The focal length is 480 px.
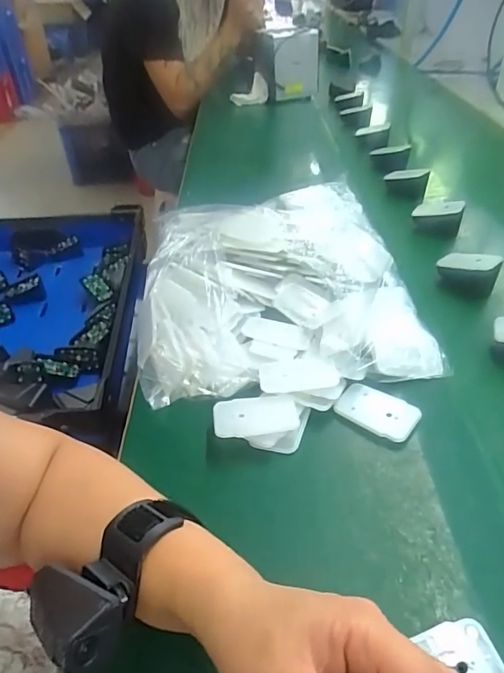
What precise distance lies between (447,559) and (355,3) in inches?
81.24

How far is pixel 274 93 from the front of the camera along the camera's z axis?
3.701 ft

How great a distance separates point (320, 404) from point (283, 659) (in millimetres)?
245

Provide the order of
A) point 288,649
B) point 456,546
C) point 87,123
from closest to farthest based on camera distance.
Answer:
point 288,649 < point 456,546 < point 87,123

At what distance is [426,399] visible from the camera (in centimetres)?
41.2

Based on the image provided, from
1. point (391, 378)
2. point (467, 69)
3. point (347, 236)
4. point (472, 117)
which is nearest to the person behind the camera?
point (391, 378)

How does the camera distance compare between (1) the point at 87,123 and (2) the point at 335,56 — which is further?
(1) the point at 87,123

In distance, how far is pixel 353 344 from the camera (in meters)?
0.418

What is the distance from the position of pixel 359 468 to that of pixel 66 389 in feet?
1.406

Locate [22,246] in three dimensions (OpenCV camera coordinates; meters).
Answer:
(-0.450, -0.174, 0.970)

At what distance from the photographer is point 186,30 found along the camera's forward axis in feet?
3.852

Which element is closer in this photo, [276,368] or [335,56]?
[276,368]

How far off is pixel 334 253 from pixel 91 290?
51.0 centimetres

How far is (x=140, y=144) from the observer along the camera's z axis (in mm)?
1318

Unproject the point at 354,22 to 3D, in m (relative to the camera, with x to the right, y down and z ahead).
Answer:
(0.403, -1.217, 1.889)

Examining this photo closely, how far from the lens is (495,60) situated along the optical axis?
1213 millimetres

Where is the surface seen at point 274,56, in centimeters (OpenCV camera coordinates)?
(5.1, -59.9, 105.0)

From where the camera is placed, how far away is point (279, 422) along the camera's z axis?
386mm

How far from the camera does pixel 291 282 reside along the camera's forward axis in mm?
534

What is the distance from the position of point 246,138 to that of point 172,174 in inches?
10.13

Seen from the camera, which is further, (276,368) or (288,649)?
(276,368)

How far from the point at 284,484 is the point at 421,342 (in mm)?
191

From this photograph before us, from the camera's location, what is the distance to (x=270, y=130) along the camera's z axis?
117.0cm
